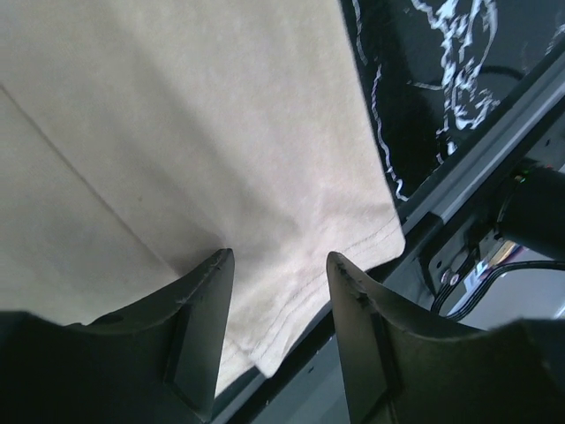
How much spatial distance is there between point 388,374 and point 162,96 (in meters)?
0.103

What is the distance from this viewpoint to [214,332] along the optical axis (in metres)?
0.110

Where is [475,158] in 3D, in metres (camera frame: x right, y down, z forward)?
(0.145, -0.043, 0.259)

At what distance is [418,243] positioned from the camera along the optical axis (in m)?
0.244

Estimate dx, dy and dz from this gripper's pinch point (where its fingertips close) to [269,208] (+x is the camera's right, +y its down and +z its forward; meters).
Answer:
(-0.004, -0.022, 0.004)

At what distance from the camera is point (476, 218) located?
25.9 centimetres

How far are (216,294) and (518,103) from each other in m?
0.275

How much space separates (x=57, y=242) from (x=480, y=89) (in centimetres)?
24.0

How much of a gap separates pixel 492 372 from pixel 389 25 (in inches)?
6.22

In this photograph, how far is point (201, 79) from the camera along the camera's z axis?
0.118 metres

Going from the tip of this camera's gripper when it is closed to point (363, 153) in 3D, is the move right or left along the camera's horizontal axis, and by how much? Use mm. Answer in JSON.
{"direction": "right", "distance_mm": 41}

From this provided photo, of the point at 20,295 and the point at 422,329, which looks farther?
the point at 20,295

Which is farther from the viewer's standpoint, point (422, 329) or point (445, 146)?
point (445, 146)

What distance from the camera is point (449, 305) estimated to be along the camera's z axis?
11.34 inches

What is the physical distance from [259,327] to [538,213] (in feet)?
0.705

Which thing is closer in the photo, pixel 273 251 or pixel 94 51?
pixel 94 51

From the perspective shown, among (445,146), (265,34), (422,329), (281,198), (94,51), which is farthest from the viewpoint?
(445,146)

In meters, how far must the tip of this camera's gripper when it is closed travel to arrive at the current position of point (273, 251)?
0.013

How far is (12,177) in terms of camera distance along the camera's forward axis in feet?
0.324

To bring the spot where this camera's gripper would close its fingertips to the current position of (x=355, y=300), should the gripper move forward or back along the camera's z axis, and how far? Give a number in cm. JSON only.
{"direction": "back", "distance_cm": 5.4}

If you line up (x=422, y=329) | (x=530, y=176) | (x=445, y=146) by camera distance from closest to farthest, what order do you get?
1. (x=422, y=329)
2. (x=445, y=146)
3. (x=530, y=176)

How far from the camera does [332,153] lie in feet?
0.531

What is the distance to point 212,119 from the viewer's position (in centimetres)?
12.5

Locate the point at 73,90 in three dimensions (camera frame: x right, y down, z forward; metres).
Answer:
(-0.061, -0.036, 0.098)

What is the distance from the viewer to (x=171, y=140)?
12.0 centimetres

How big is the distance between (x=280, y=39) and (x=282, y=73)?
0.040 feet

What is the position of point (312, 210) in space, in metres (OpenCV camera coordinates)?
(0.014, -0.002, 0.168)
